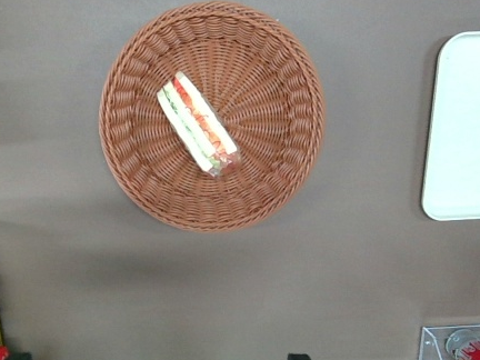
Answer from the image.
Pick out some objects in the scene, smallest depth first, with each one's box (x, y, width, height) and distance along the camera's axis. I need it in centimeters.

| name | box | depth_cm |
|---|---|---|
| wrapped sandwich | [157, 72, 82, 105] | 52.3 |
| round wicker basket | [100, 1, 224, 231] | 58.8 |

